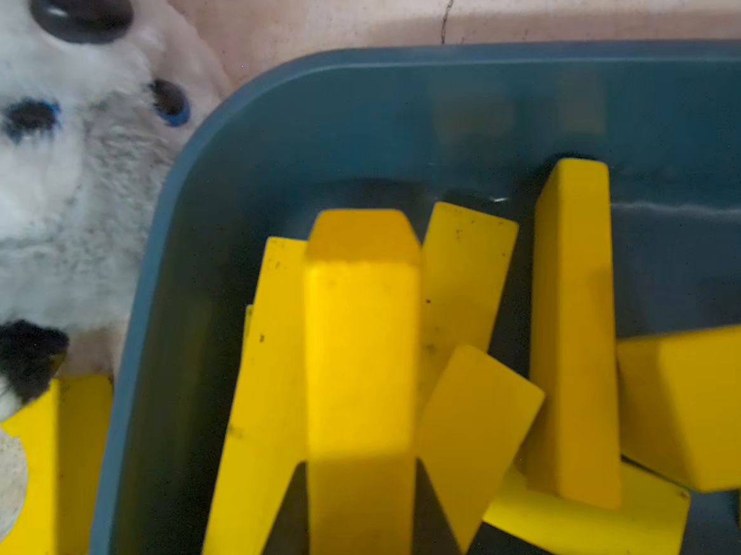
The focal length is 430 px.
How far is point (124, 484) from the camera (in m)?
0.100
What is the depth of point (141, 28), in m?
0.114
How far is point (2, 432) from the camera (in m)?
0.180
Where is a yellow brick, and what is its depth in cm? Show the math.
Location: (573, 456)
Edge pixels: (560, 161), (573, 500)
Size in the image = √((573 - 560)² + (500 - 161)²) = 339 px
Actual size ≈ 8.9 cm
Depth = focal length × actual size / size in the image = 430 × 8.9 / 339 = 11.3 cm
